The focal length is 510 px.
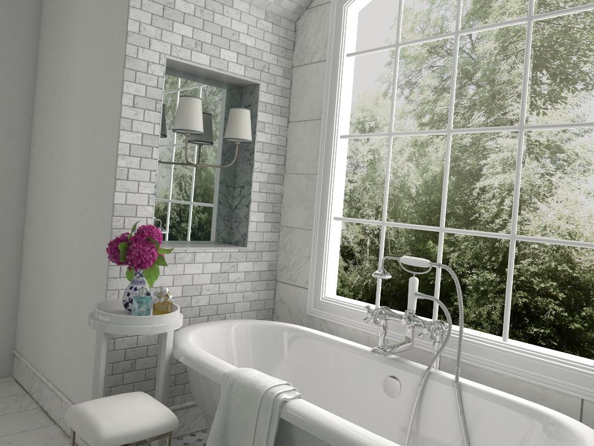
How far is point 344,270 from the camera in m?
9.84

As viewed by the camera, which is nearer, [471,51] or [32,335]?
[32,335]

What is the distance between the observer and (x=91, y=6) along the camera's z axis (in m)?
3.17

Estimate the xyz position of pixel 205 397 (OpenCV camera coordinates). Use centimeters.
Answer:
(-42, 91, 237)

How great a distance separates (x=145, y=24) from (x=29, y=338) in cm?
237

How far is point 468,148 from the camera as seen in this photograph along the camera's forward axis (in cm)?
813

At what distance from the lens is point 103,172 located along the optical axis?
9.50ft

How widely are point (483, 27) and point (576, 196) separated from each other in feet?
17.2

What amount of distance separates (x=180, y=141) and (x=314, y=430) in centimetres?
205

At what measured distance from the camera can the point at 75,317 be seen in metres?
3.07

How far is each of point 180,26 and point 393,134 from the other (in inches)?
54.6

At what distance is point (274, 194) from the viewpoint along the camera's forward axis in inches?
140

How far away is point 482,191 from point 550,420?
635 cm

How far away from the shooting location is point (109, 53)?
293 centimetres

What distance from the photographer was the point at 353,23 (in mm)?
3309

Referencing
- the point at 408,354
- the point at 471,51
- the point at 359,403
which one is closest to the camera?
the point at 359,403

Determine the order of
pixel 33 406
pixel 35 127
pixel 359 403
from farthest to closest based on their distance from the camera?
pixel 35 127 → pixel 33 406 → pixel 359 403

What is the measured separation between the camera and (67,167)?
10.9ft

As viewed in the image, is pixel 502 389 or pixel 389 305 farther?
pixel 389 305

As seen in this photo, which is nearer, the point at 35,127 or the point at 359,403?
the point at 359,403

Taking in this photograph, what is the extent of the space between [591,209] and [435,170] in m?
2.44

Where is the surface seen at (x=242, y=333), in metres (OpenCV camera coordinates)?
(-0.32, 0.77, 3.01)

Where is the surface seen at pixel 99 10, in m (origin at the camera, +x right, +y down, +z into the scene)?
(-1.18, -1.14, 3.07)
